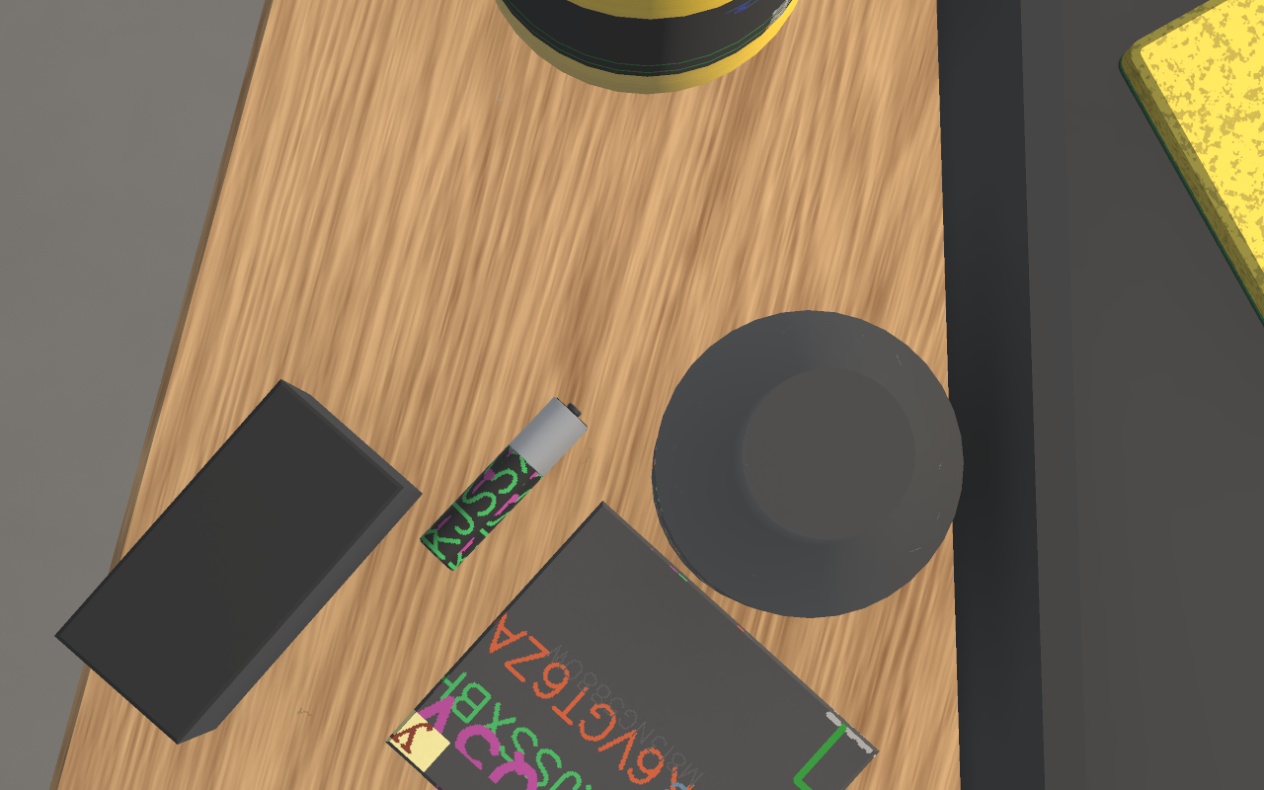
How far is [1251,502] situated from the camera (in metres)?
1.078

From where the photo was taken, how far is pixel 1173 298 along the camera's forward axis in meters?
1.080

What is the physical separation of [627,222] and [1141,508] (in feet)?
0.429

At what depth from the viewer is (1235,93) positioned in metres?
1.052

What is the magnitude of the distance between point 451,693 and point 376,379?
0.076 metres

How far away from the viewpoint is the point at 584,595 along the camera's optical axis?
41.51 inches

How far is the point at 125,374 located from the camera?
1.914 metres

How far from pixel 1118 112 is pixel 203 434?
21.6cm

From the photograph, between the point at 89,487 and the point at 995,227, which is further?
the point at 89,487

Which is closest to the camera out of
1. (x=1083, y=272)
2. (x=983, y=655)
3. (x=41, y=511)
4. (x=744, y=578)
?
(x=744, y=578)

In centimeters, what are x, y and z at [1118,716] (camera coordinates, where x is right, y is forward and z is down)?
(10.8, 107.6, 7.1)

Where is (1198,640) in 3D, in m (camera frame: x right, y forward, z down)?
(0.126, 1.077, 0.055)

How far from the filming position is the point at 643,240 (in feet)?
3.553

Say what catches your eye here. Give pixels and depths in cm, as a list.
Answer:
- battery (504, 483): 107.0 cm

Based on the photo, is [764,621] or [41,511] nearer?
[764,621]

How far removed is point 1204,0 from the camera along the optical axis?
1082mm

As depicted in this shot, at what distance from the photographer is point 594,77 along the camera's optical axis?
3.494 ft

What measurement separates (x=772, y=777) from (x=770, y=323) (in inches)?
5.89
